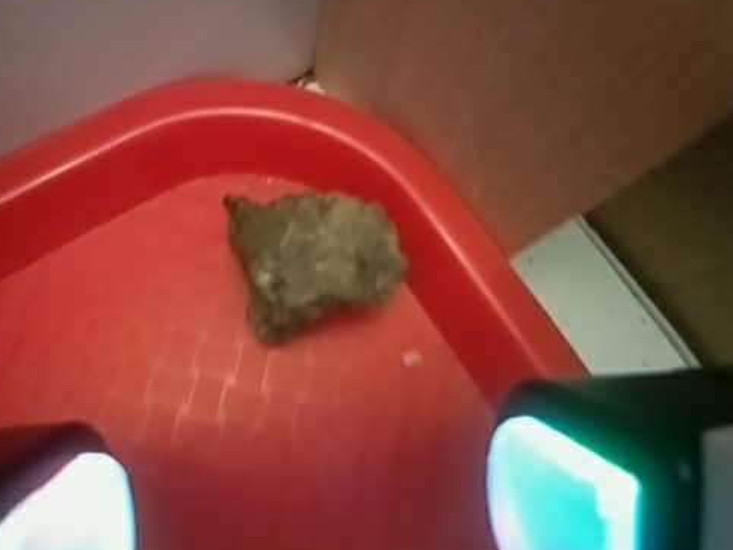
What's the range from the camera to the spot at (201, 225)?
118 millimeters

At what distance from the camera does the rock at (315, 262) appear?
96 millimeters

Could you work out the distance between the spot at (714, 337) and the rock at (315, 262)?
112 millimeters

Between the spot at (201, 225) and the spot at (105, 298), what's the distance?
28 millimeters

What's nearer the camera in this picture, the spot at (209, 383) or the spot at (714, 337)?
the spot at (209, 383)

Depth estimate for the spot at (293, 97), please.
119 millimeters

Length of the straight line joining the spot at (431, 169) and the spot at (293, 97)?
37 millimeters

